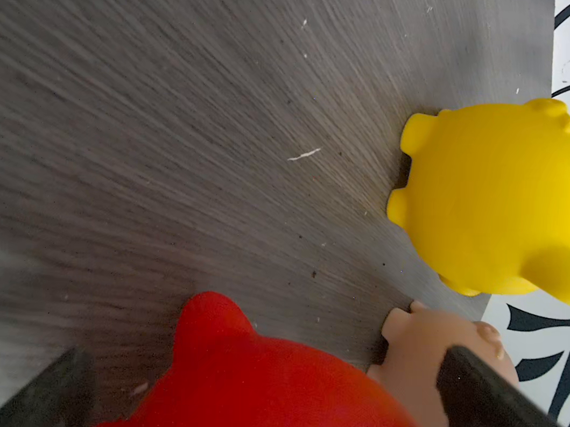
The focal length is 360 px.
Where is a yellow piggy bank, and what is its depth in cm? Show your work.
Position in the image: (495, 205)
Opposite edges: (485, 292), (506, 104)
Span in the image = √((506 − 485)² + (292 − 104)²) = 189 px
Physical span ≈ 10.5 cm
Distance = focal length × physical span ÷ span in the image = 360 × 10.5 ÷ 189 = 20.0 cm
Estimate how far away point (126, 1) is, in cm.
10.0
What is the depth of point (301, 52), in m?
0.15
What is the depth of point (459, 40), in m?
0.26
